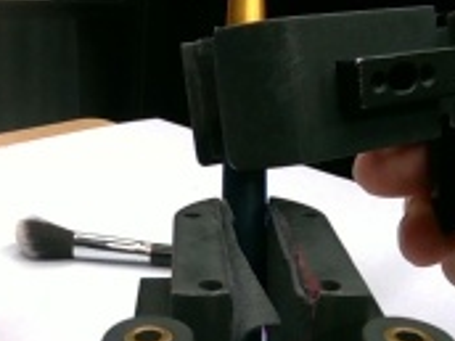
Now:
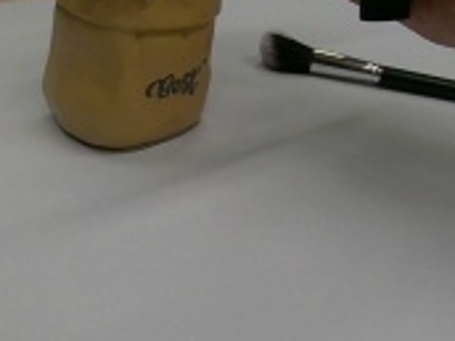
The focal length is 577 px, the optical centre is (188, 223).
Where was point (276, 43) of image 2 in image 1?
[29, 231]
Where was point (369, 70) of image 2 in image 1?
[134, 249]
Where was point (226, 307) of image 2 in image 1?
out of view
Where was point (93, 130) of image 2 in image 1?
out of view
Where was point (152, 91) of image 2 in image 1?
out of view
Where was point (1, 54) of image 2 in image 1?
out of view
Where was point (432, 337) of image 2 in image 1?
out of view
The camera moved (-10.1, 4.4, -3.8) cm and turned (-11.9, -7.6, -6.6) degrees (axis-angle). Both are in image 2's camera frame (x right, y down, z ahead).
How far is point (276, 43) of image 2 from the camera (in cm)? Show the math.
In image 1: (29, 231)
Lens distortion: small
Corrected for the turn = (29, 231) rotated by (11.9, 7.6, 6.6) degrees = (114, 97)
Parallax in x = 114 − 276 = -162 px
Pixels from centre = 114 − 188 = -74 px
Depth = (focal length × move right − pixels from centre × move ahead) ÷ parallax = (577 × (-10.1) − (-74) × (-3.8)) ÷ (-162) = (-5827.7 − 281.2) ÷ (-162) = -6108.9 ÷ (-162) = 37.7 cm
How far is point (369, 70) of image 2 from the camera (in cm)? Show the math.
In image 1: (134, 249)
Lens distortion: small
Corrected for the turn = (134, 249) rotated by (11.9, 7.6, 6.6) degrees = (215, 126)
Parallax in x = 215 − 369 = -154 px
Pixels from centre = 215 − 188 = 27 px
Depth = (focal length × move right − pixels from centre × move ahead) ÷ parallax = (577 × (-10.1) − 27 × (-3.8)) ÷ (-154) = (-5827.7 − (-102.6)) ÷ (-154) = -5725.1 ÷ (-154) = 37.2 cm
